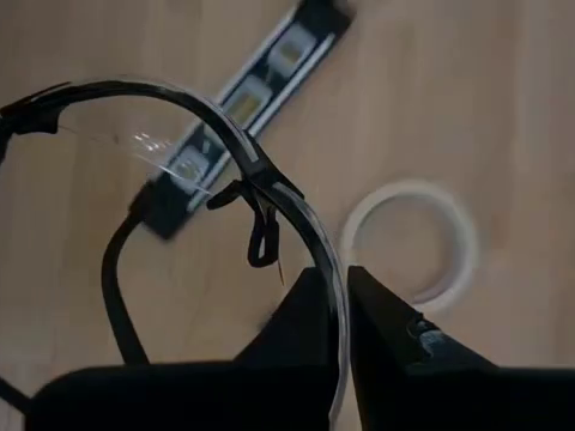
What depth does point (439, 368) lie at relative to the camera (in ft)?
0.179

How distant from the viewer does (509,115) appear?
1.005 feet

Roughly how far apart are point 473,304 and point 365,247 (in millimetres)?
98

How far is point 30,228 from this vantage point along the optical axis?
30.9cm

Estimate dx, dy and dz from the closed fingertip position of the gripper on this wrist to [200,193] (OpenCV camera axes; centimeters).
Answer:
(-8.0, -3.7, 18.8)

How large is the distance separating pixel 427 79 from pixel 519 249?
15.6cm

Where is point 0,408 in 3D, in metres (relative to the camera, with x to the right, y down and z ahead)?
(-0.220, 0.149, 0.302)

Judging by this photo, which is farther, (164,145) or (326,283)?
(164,145)

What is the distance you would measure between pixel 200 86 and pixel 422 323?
0.941ft

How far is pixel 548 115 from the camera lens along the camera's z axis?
306 millimetres

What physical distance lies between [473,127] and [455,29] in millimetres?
82

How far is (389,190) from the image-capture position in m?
0.295

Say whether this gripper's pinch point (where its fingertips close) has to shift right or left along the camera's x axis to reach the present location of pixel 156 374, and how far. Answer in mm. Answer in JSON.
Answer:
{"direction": "left", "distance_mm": 26}

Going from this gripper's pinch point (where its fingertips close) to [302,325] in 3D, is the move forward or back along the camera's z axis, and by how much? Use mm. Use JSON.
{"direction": "back", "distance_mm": 39}

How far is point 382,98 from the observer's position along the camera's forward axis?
30.9 centimetres

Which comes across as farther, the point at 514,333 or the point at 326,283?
the point at 514,333

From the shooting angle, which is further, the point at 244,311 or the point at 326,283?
the point at 244,311

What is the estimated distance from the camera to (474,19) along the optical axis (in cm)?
31.1

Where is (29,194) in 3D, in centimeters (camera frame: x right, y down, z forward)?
(-20.3, -1.6, 31.1)

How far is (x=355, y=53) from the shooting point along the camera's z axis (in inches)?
12.22

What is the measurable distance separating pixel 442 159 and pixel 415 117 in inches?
1.58

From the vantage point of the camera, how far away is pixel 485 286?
0.991ft

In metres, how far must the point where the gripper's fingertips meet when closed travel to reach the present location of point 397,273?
0.209

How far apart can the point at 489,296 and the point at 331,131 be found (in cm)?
18.3

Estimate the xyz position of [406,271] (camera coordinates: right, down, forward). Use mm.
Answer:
(94, 44, 303)
